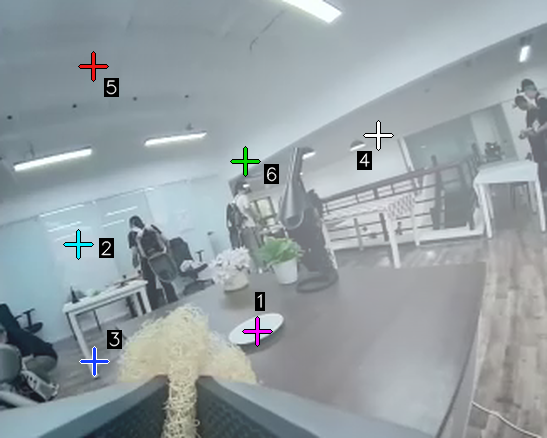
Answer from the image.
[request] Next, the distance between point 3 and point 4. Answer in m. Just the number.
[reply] 5.67
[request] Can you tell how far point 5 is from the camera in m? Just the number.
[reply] 2.63
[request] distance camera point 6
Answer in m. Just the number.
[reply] 5.51
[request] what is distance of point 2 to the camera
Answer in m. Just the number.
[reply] 3.64
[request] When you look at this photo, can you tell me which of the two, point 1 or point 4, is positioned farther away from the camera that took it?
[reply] point 4
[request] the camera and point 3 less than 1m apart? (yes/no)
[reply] no
